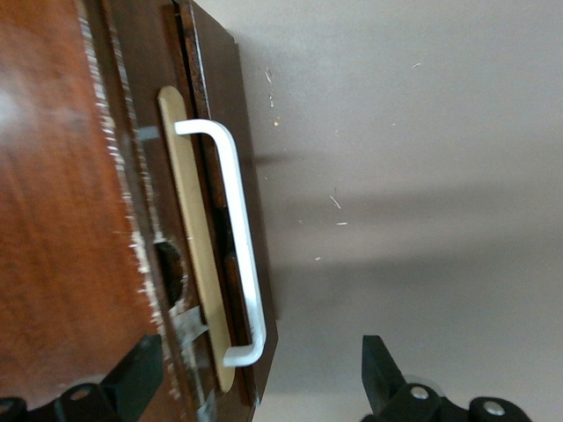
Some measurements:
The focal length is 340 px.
Looking at the image, how far left or right of the fingertips is the white handle at (237, 355) (centimetres)?
2.1 cm to the left.
The white handle at (237, 355) — how far ahead of the fingertips along the approach axis (centimetres)?
About 6.3 cm.
